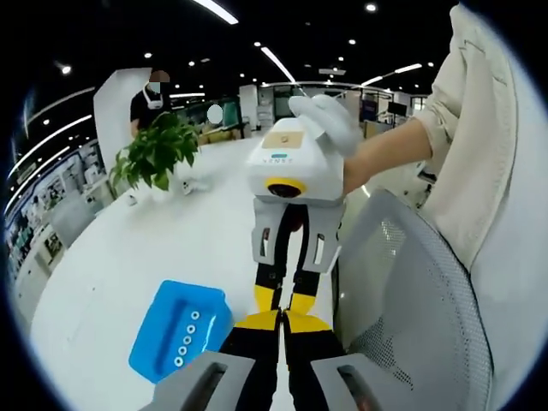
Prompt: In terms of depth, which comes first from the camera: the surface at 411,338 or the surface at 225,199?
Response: The surface at 411,338 sits closer.

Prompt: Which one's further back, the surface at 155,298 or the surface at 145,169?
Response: That would be the surface at 145,169.

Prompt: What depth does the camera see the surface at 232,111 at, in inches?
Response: Looks like 59.0 in.

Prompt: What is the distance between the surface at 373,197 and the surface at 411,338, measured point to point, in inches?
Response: Just about 8.8 in.

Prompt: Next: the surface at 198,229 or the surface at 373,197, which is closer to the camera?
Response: The surface at 373,197 is the nearer one.

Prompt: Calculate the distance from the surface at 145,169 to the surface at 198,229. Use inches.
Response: About 11.7 in.

